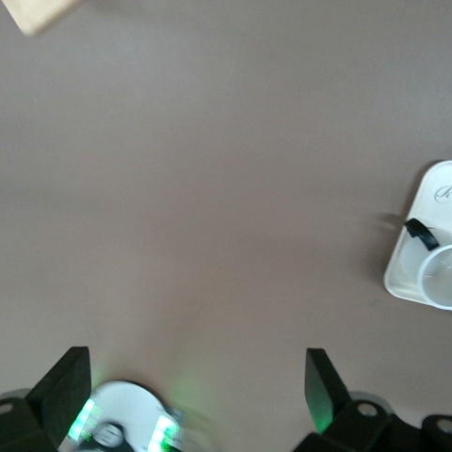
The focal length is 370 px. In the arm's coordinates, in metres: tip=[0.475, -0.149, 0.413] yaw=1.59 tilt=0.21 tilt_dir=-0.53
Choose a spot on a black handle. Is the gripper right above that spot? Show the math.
Black handle: pixel (417, 230)
Going straight down, the gripper lands at: (243, 198)
Gap right in the image ≈ 0.237 m
Gap up in the image ≈ -0.032 m
Image right, in the arm's axes = (cos(yaw), sin(yaw)) = (cos(1.59), sin(1.59)) = (-0.019, 1.000)
Image up, in the arm's axes = (-sin(yaw), cos(yaw)) = (-1.000, -0.019)
Move = gap right · image right + gap up · image up = 0.237 · (-0.019, 1.000) + (-0.032) · (-1.000, -0.019) = (0.027, 0.238) m
Target = tip + move = (0.475, -0.149) + (0.027, 0.238) = (0.502, 0.089) m
Length of the move = √(0.027² + 0.238²) = 0.240 m
Lined up (within 0.02 m)? 0.240 ≥ 0.02, so no
